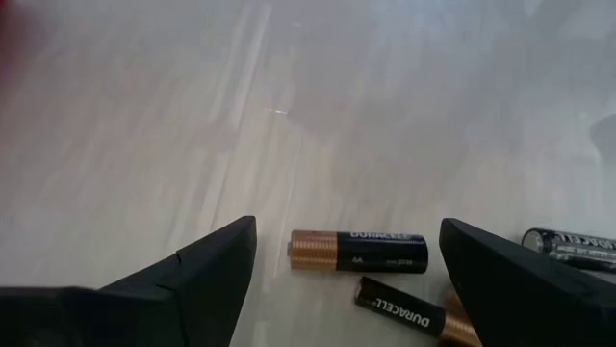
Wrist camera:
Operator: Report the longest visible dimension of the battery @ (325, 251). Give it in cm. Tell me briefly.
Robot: Along its longest axis, the battery @ (325, 251) measures 5.1 cm.
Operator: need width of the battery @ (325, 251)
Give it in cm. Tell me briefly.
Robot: The physical width of the battery @ (325, 251) comes out to 1.4 cm.
